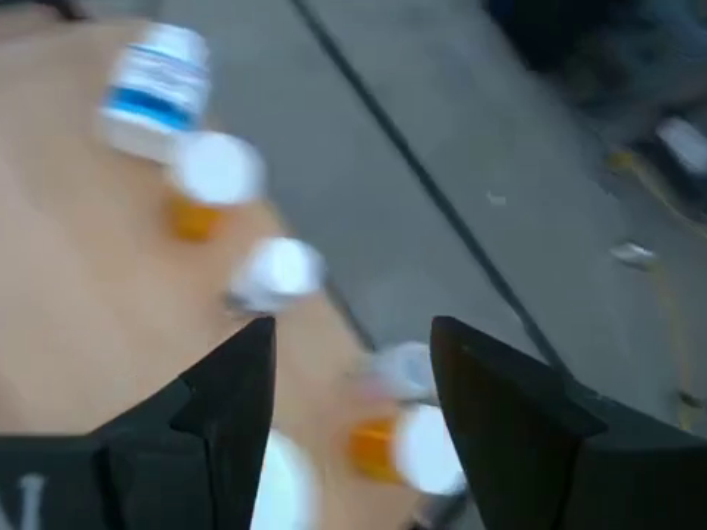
- Pick the white bottle near x=159, y=86 as your reference: is the white cap near x=427, y=461 to the left or to the right in the frame?
- right
- To head to the white bottle near x=159, y=86, should the white cap near x=427, y=461 move down or up in the image?
- up
- Can you tell me if the white bottle near x=159, y=86 is narrow enough for a gripper that opens to 2 inches? Reply YES or NO.
- NO
